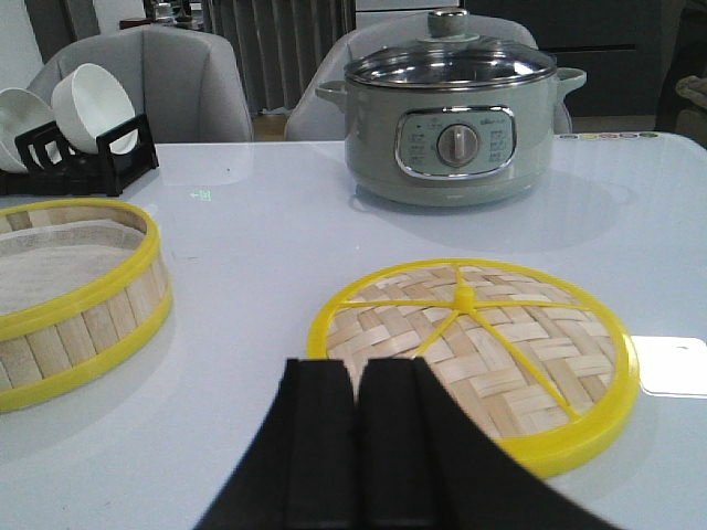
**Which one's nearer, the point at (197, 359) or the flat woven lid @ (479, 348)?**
The flat woven lid @ (479, 348).

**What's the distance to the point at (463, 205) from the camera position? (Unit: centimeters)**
61.3 cm.

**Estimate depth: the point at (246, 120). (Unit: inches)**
36.1 in.

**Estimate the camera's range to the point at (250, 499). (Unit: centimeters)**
7.1 cm.

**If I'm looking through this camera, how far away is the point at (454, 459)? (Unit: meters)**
0.075 m.

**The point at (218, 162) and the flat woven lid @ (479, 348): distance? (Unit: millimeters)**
576 mm.

